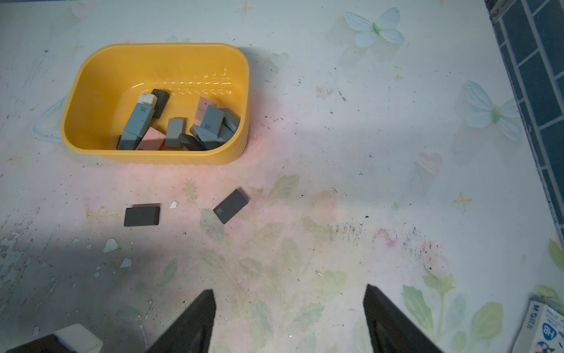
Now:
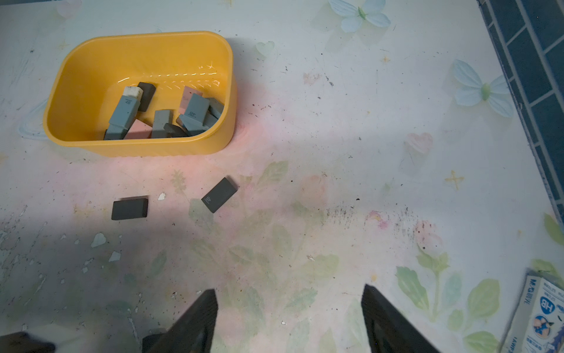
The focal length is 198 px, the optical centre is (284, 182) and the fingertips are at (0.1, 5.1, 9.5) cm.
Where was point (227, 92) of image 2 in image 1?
[243, 106]
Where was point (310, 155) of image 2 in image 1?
[321, 170]
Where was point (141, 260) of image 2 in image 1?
[152, 267]
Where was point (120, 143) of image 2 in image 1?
[137, 153]
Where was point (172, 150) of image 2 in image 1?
[186, 160]
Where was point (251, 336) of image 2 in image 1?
[259, 348]
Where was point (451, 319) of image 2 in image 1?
[454, 340]
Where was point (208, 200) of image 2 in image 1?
[220, 211]
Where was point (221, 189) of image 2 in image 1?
[233, 201]
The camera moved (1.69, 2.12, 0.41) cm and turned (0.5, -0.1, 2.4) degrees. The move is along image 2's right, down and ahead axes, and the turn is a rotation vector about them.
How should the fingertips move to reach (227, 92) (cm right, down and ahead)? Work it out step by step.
Same point in image 1: (243, 106)
Lens distortion: small
Corrected for the turn = (243, 106) rotated by (-0.5, 0.1, -2.4) degrees = (240, 110)
Disparity in y = 110 - 92 = 18 px
Pixels from centre = 110 - 182 = -72 px
Depth = (focal length * move down - pixels from centre * move ahead) / disparity = (198 * 2.12 - (-72) * 0.41) / 18 = (419.76 - (-29.52)) / 18 = 449.28 / 18 = 25.0 cm
Right of the camera: about -7.2 cm
Down from the camera: about -10.5 cm
From the fingertips = (right, down, depth) - fingertips = (-7.2, -10.5, 25.0) - (0.1, 5.1, 9.5) = (-7.3, -15.6, 15.5) cm
Between the fingers? no
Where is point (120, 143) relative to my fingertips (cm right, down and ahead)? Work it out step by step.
Same point in image 1: (137, 153)
Lens distortion: small
Corrected for the turn = (137, 153) rotated by (-0.5, 0.1, -2.4) degrees = (137, 161)
Disparity in y = 161 - 143 = 18 px
Pixels from centre = 161 - 182 = -21 px
Depth = (focal length * move down - pixels from centre * move ahead) / disparity = (198 * 2.12 - (-21) * 0.41) / 18 = (419.76 - (-8.61)) / 18 = 428.37 / 18 = 23.8 cm
Right of the camera: about -19.7 cm
Down from the camera: about -4.4 cm
From the fingertips = (right, down, depth) - fingertips = (-19.7, -4.4, 23.8) - (0.1, 5.1, 9.5) = (-19.8, -9.5, 14.3) cm
Between the fingers? no
